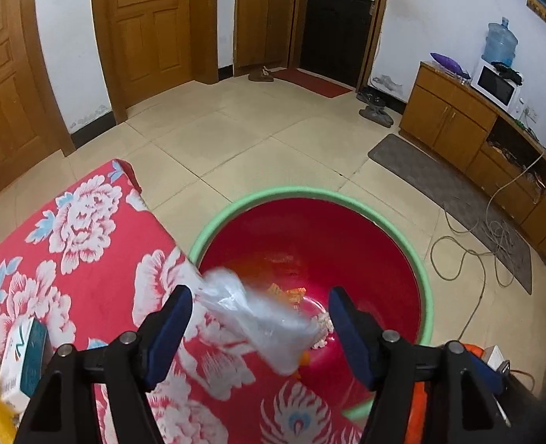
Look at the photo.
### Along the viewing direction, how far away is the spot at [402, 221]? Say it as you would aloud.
Ninety-eight centimetres.

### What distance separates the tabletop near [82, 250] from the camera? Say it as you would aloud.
Nineteen centimetres.

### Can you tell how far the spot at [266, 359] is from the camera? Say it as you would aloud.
Fifteen centimetres.

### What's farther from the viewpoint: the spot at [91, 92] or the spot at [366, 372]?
The spot at [91, 92].

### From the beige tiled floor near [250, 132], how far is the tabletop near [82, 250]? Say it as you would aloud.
One hundred twenty-five centimetres.

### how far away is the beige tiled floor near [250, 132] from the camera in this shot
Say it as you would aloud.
One hundred thirty-one centimetres.

